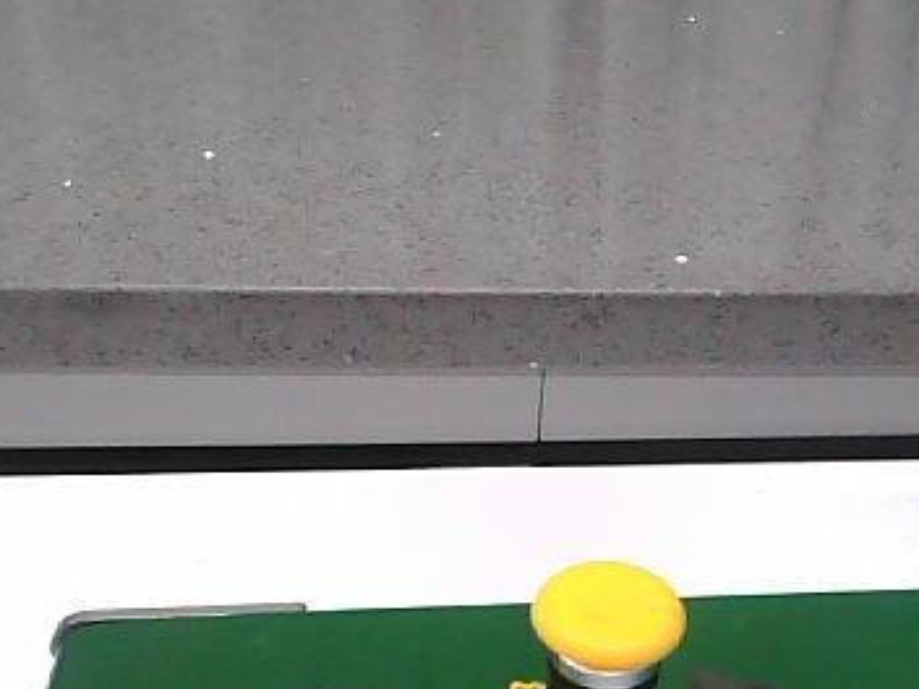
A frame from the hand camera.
The yellow button located at (609, 614) width?
A: 1.8 centimeters
B: 8.2 centimeters
C: 3.8 centimeters

C

